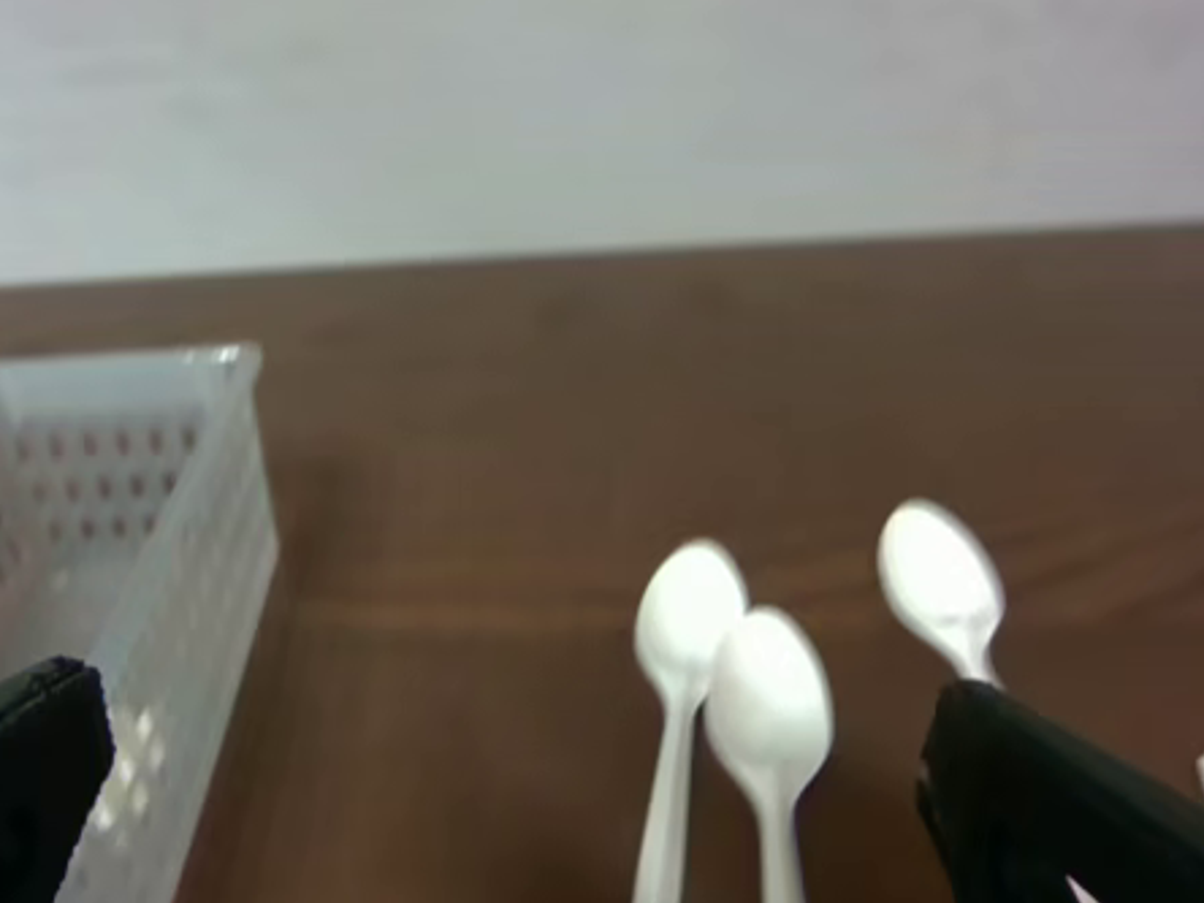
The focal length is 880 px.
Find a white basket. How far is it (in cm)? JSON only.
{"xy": [44, 527], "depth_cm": 35.9}
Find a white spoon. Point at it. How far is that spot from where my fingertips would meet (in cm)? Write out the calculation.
Where the fingertips would meet: at (508, 742), depth ≈ 9.5 cm
White spoon: at (768, 706), depth ≈ 27.4 cm
Ahead = object depth - fingertip depth = 27.4 - 9.5 = 17.9 cm
Right of the fingertips ≈ 8.1 cm
Down from the fingertips ≈ 5.5 cm
Distance = √(ahead² + right² + down²) = √(17.9² + 8.1² + 5.5²) = 20.4 cm
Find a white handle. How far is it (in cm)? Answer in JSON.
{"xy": [665, 820], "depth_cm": 25.8}
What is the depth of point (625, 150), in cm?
56.9
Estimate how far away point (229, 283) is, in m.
0.618
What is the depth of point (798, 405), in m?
0.435
